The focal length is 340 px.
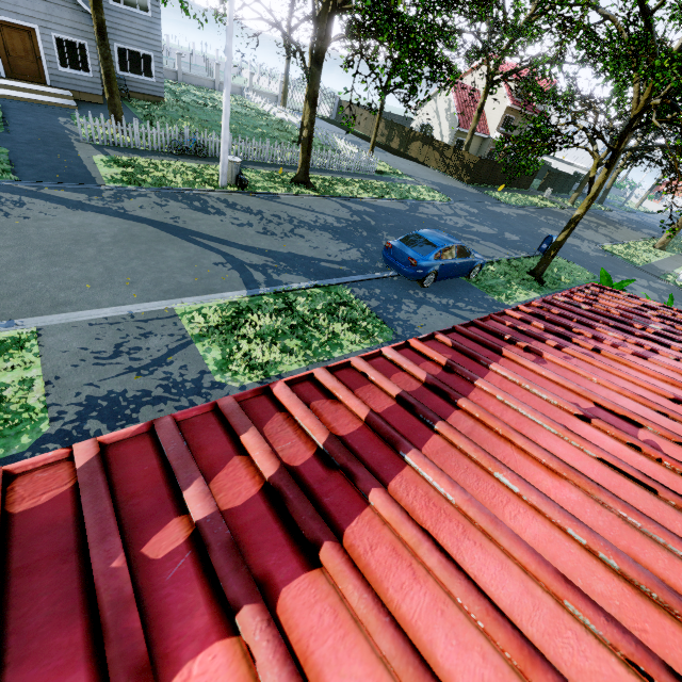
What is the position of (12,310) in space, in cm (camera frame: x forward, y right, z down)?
(628, -606, -56)

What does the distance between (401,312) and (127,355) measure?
664 centimetres

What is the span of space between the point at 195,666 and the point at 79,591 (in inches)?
13.1

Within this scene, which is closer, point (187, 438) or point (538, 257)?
point (187, 438)

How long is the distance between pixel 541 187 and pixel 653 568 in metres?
46.6

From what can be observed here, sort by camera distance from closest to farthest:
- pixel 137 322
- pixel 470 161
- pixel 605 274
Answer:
pixel 137 322 → pixel 605 274 → pixel 470 161

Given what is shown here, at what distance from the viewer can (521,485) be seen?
47.8 inches

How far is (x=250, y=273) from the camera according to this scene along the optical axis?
370 inches

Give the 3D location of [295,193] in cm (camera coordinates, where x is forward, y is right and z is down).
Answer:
(1575, -209, -682)

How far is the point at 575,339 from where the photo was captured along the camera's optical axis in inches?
96.3

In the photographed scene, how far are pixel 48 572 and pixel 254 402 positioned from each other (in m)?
0.78

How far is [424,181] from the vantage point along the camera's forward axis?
25969 millimetres

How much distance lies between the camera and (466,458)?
1320 millimetres

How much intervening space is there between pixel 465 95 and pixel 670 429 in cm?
4215

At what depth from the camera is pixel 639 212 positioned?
166 feet

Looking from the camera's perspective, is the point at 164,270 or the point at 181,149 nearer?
the point at 164,270

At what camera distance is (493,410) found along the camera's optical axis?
161 centimetres

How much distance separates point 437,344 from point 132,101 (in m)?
26.4

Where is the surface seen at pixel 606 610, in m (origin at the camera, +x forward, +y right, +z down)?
(0.90, 0.71, 0.71)

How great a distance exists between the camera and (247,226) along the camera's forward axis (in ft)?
38.2

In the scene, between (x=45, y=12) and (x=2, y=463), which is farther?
(x=45, y=12)

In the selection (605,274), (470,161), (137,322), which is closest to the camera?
(137,322)

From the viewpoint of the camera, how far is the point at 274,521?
100cm
